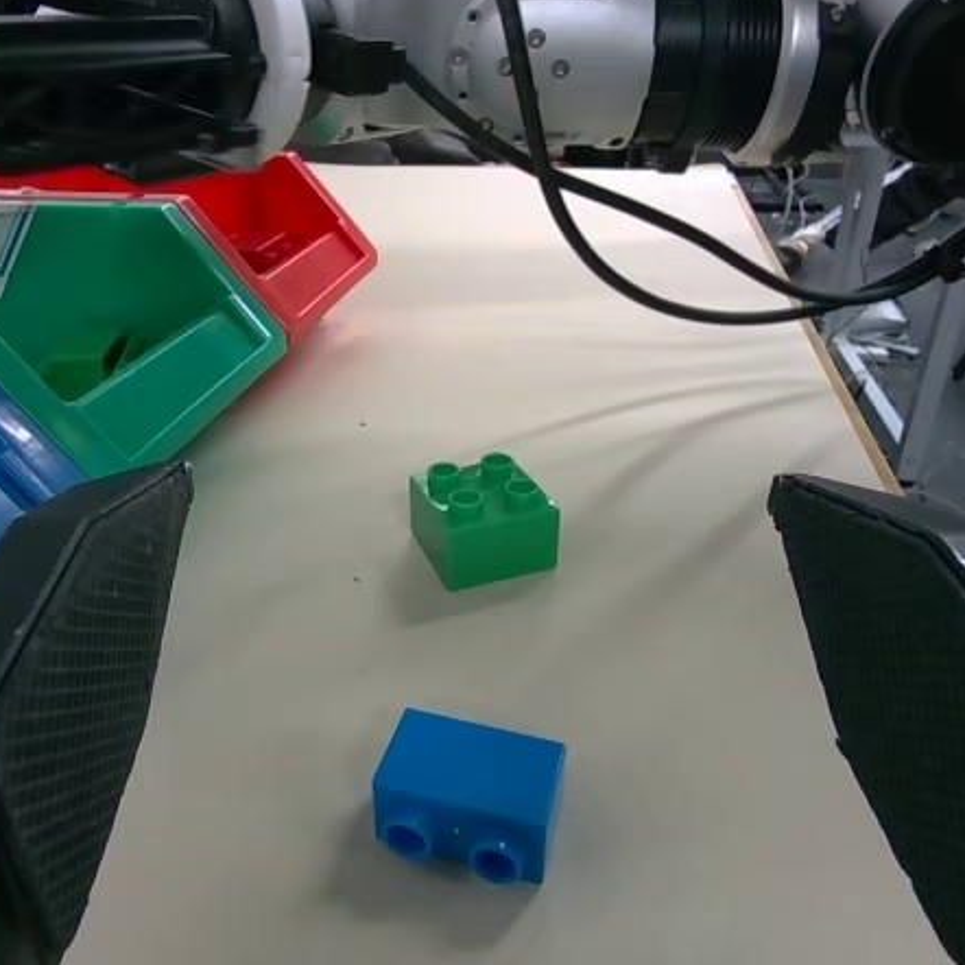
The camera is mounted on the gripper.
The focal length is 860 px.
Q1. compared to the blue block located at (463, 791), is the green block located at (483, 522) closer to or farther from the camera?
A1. farther

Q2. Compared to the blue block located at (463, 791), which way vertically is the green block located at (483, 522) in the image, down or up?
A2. up

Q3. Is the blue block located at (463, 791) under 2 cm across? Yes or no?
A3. no

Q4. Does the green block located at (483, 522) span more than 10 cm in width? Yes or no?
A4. no

